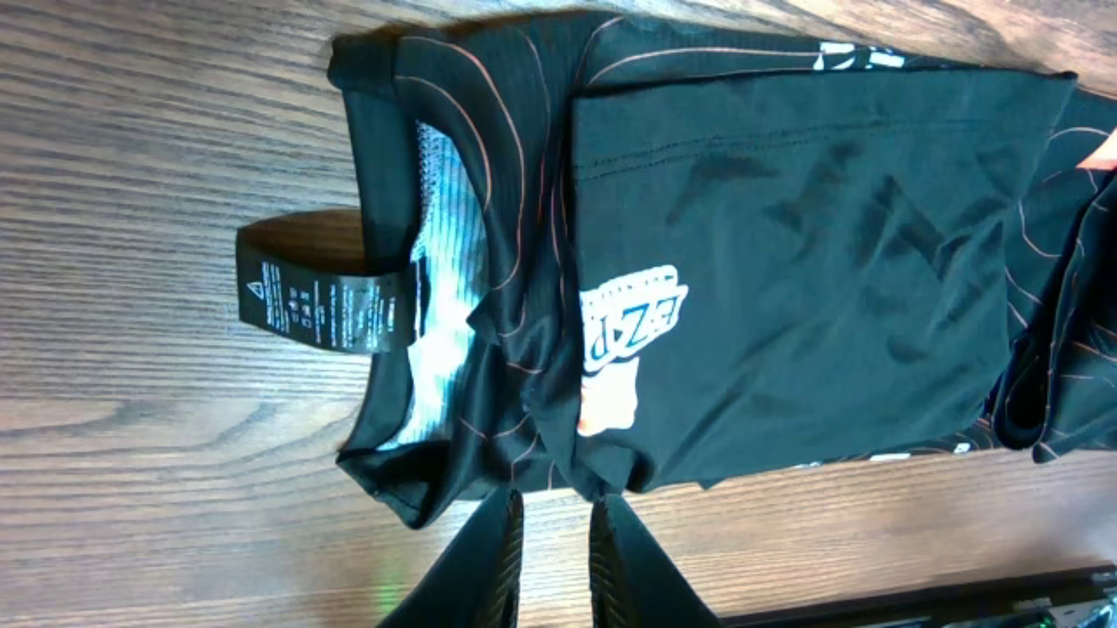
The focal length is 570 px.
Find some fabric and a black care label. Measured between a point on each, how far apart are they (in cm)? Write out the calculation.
Fabric: pixel (796, 281), depth ≈ 19.9 cm
Black care label: pixel (342, 313), depth ≈ 15.7 cm
Gap across the image ≈ 14.4 cm
Depth gap = 19.9 - 15.7 = 4.2 cm
Total distance = √(gap across the image² + depth gap²) = √(14.4² + 4.2²) = 15.0 cm
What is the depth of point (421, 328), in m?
0.181
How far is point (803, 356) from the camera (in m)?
0.220
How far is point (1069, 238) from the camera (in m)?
0.228
